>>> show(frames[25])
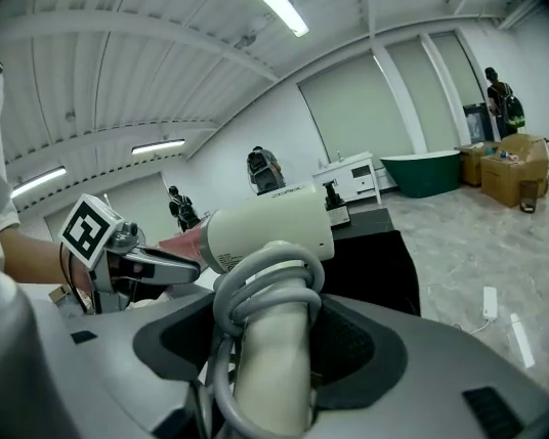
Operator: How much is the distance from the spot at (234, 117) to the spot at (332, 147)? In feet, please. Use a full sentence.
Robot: Between the spot at (234, 117) and the spot at (332, 147), the distance is 8.2 ft.
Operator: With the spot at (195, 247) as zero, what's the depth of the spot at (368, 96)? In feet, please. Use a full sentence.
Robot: Relative to the spot at (195, 247), the spot at (368, 96) is further back by 2.3 ft.
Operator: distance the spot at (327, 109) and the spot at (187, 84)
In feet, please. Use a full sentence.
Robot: The direct distance between the spot at (327, 109) and the spot at (187, 84) works out to 8.3 ft.
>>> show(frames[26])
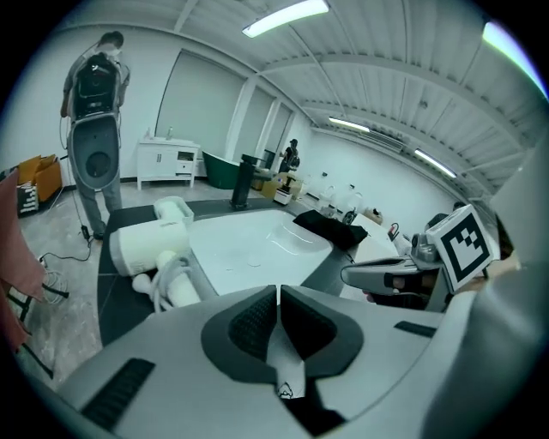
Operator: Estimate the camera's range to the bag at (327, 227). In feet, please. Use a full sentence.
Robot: From the look of it, the bag at (327, 227) is 1.7 ft from the camera.
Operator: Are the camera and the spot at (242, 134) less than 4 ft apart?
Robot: No.
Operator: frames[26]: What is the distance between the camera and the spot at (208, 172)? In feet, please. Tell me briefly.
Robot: The depth of the spot at (208, 172) is 7.7 ft.
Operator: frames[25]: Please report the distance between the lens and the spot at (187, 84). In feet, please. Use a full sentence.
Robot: Measured from the camera, the spot at (187, 84) is 5.9 ft away.
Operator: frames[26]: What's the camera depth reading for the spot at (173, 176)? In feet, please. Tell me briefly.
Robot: The spot at (173, 176) sits 5.9 ft from the camera.
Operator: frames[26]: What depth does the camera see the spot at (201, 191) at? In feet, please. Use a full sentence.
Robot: Seen from the camera, the spot at (201, 191) lies at a depth of 7.2 ft.
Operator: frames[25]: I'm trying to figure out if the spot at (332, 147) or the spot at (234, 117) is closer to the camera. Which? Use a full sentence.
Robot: Comparing the spot at (332, 147) and the spot at (234, 117), the smaller distance from the camera belongs to the spot at (332, 147).
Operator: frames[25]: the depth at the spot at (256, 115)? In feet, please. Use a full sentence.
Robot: The camera is separated from the spot at (256, 115) by 10.4 ft.
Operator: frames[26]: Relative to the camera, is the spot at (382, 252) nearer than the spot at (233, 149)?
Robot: Yes.
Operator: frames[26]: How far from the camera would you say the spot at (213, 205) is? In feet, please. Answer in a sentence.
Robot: The distance between the camera and the spot at (213, 205) comes out to 1.3 ft.
